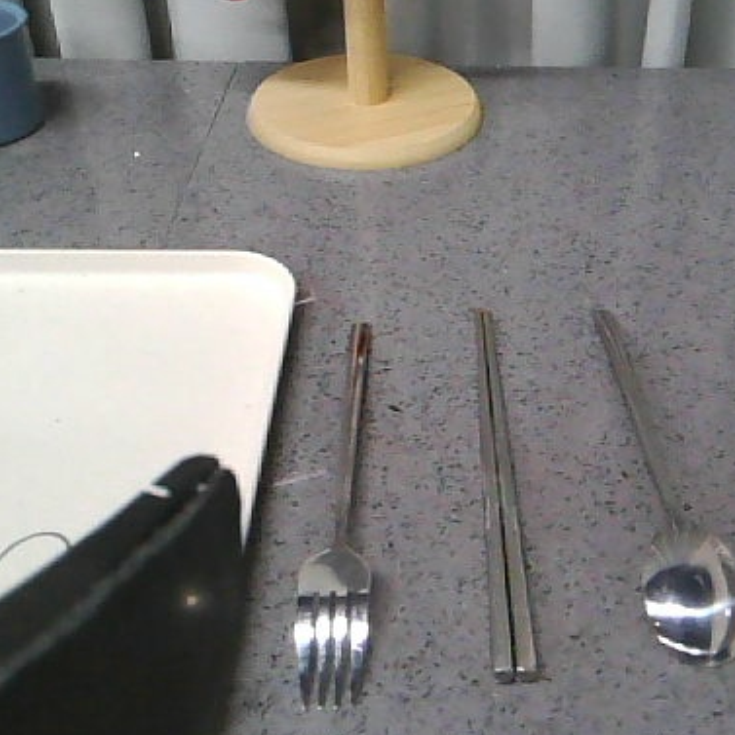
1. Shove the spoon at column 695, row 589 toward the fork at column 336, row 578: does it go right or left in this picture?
Left.
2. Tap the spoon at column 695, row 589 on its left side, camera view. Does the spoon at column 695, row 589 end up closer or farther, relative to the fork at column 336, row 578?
Farther.
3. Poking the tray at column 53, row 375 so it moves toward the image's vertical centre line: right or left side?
Left.
